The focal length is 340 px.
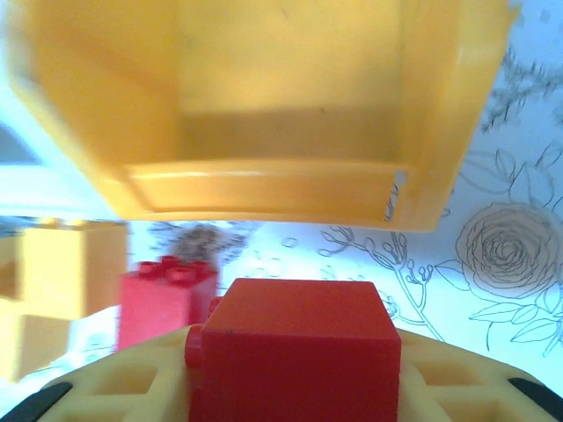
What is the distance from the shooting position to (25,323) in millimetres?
154

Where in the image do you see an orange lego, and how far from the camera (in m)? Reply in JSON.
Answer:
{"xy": [70, 264], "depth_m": 0.144}

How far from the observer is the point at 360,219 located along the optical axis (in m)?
0.116

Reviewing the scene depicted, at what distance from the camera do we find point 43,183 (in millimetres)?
134

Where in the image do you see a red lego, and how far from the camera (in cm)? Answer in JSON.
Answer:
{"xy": [299, 316], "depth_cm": 7.0}

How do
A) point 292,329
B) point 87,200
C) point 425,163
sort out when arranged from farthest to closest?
1. point 87,200
2. point 425,163
3. point 292,329

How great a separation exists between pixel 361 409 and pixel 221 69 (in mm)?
144

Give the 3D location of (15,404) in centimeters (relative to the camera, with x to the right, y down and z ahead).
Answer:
(-15.2, 11.0, 19.2)

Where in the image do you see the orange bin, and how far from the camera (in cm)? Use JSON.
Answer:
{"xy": [264, 114], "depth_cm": 15.2}

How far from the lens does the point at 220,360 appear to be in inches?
2.53

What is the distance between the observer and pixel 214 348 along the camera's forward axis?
0.210ft

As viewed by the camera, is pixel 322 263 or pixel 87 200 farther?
pixel 322 263

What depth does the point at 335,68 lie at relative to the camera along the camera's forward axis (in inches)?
5.72

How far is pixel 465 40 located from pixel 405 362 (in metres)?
0.066

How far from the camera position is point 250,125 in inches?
6.05

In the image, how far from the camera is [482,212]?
13.7 centimetres

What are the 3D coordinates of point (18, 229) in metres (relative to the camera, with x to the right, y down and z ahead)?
(-0.148, 0.011, 0.189)

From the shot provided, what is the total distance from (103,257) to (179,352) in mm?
100

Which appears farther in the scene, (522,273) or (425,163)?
(522,273)

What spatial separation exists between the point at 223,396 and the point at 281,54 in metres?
0.134
